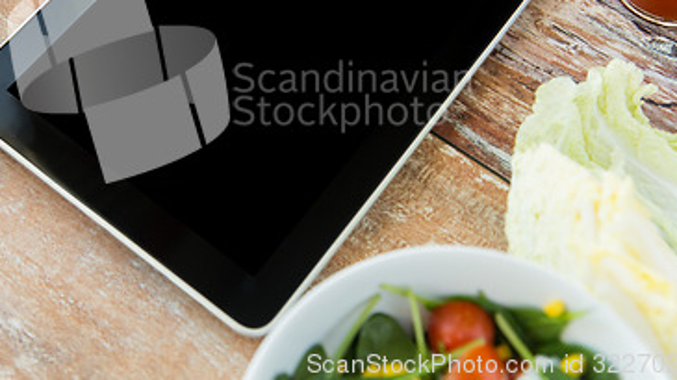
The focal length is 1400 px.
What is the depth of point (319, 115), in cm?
71.5
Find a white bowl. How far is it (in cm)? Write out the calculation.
Location: (446, 280)
Endpoints: (293, 306), (661, 358)
Apparent size = √((661 - 293)² + (358 - 306)²) = 372 px
Real size ≈ 14.9 cm
Depth = focal length · real size / apparent size = 1400 · 14.9 / 372 = 56.1 cm
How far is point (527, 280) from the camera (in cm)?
56.2
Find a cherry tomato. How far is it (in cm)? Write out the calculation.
Location: (459, 325)
Endpoints: (427, 330), (492, 321)
Apparent size = √((492 - 427)² + (330 - 321)²) = 66 px
Real size ≈ 2.6 cm
Depth = focal length · real size / apparent size = 1400 · 2.6 / 66 = 55.2 cm
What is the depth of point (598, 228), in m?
0.61
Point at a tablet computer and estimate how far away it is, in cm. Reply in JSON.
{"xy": [253, 58], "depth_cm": 73.0}
